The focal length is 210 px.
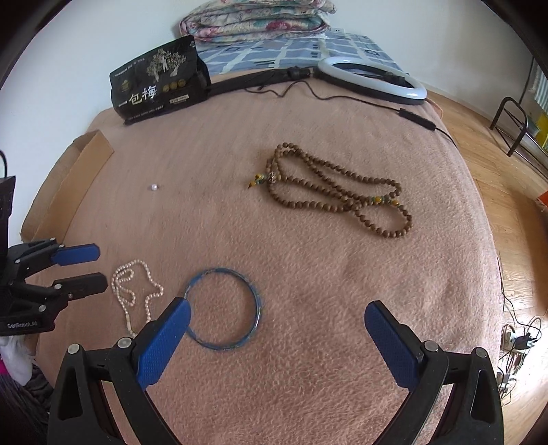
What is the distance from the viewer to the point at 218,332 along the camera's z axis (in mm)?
154

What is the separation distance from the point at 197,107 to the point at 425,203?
402 mm

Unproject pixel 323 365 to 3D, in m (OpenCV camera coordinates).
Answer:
(0.035, 0.095, 0.133)

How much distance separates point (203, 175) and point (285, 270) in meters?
0.149

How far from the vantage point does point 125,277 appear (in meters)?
0.181

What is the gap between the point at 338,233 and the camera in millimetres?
180

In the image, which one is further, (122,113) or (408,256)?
(122,113)

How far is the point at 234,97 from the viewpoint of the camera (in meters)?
0.324

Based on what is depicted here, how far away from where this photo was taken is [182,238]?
7.66 inches

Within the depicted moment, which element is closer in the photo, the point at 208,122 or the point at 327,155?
the point at 327,155

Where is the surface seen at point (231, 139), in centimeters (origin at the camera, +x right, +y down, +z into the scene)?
(-6.0, -13.3, 25.7)

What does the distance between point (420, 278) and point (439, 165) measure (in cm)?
17.0

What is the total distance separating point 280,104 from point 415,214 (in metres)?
0.258

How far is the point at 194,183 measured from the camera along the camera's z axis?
0.742 feet

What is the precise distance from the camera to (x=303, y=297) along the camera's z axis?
160 mm

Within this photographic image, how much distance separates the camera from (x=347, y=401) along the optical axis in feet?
0.384

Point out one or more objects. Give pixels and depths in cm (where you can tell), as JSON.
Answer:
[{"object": "brown bead strand", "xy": [337, 195]}, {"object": "thin blue bangle", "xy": [255, 294]}, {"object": "loose pearl", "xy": [153, 187], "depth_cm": 23.1}]
